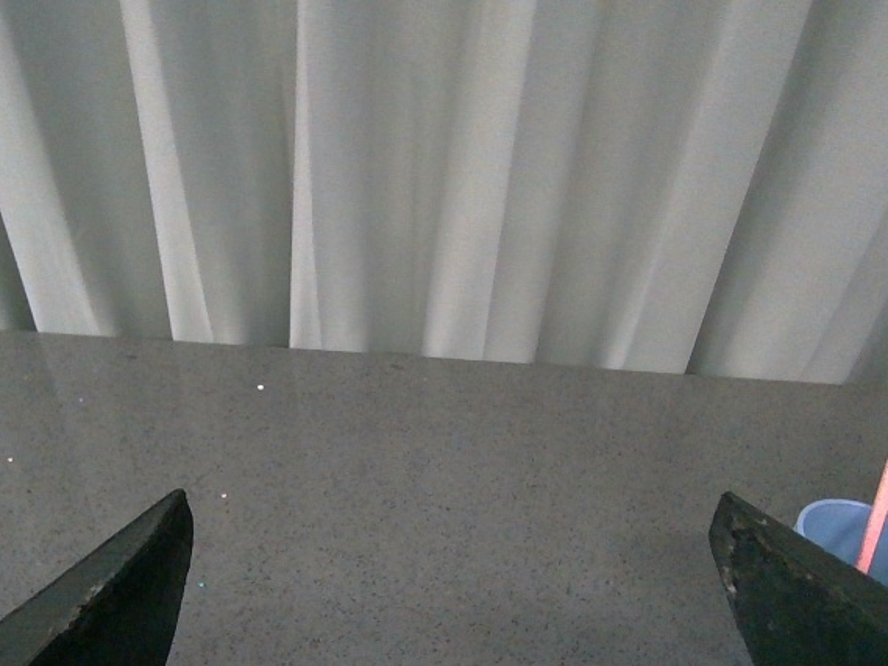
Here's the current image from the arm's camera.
How far forward, along the gripper's axis, is the chopstick from the tips of the jaws?
a: 158mm b: 93mm c: 54mm d: 32mm
=> a: 158mm
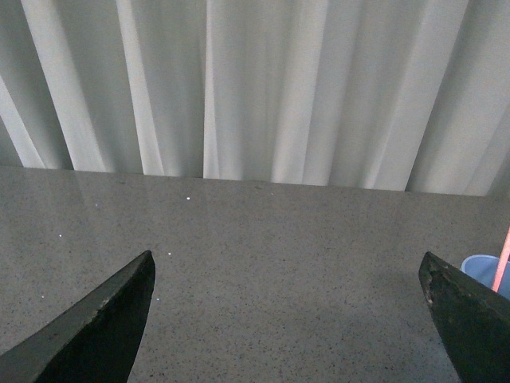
How far forward, along the gripper's axis, is the chopstick from the tips of the jaws?
a: 146mm b: 17mm c: 71mm d: 34mm
=> a: 146mm
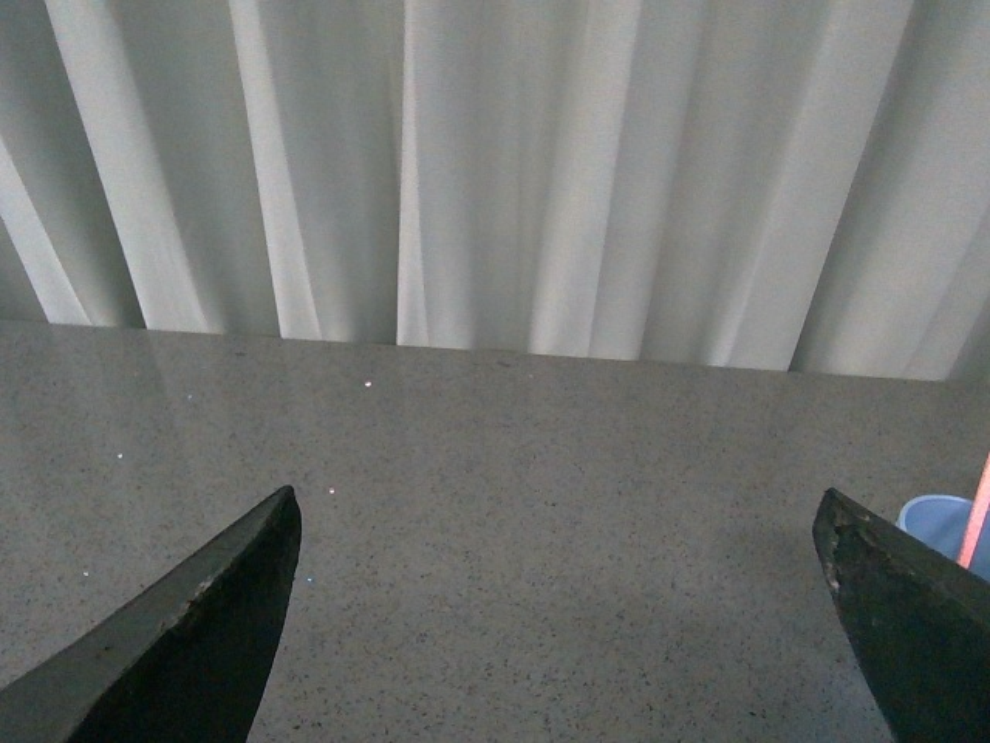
How far forward, along the gripper's axis, is the chopstick from the tips of the jaws?
a: 97mm b: 152mm
=> b: 152mm
